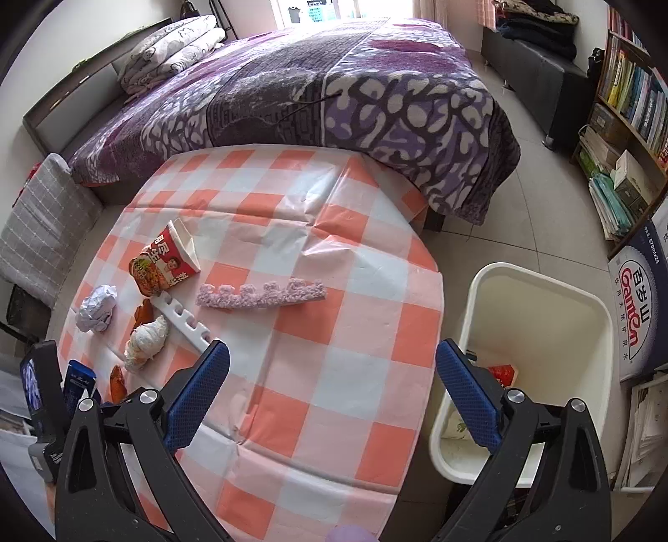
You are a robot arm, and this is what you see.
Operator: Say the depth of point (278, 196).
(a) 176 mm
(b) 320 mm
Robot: b
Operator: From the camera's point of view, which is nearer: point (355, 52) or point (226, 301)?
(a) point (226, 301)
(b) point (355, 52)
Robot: a
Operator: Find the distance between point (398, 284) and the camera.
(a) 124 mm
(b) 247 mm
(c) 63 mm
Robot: b
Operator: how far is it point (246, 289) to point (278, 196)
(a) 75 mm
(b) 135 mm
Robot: b
